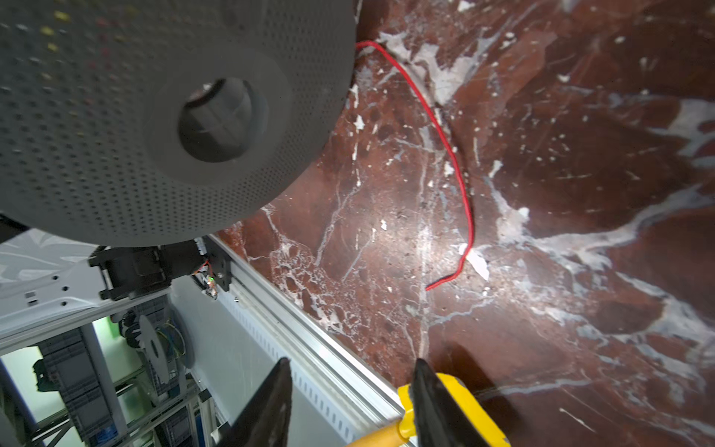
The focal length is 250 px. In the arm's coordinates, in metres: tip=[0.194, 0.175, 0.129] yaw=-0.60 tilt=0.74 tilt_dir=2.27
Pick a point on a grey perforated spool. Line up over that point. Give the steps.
Grey perforated spool: at (105, 67)
Spot straight below the gripper: (455, 261)
Gap right in the image: about -0.083 m
Gap up in the image: about 0.101 m
Image right, in the arm's axes = (cos(yaw), sin(yaw)) = (cos(-0.60), sin(-0.60)) = (0.825, -0.565)
Image up, in the arm's axes = (-sin(yaw), cos(yaw)) = (0.565, 0.825)
Move = gap right * image right + gap up * image up = -0.083 * (0.825, -0.565) + 0.101 * (0.565, 0.825) = (-0.011, 0.130) m
New position = tip + move = (0.194, 0.175) + (-0.011, 0.130) = (0.183, 0.305) m
Distance to move = sqrt((-0.011)^2 + 0.130^2) = 0.130 m
Lined up before the move (within 0.02 m)? 0.130 >= 0.02, so no
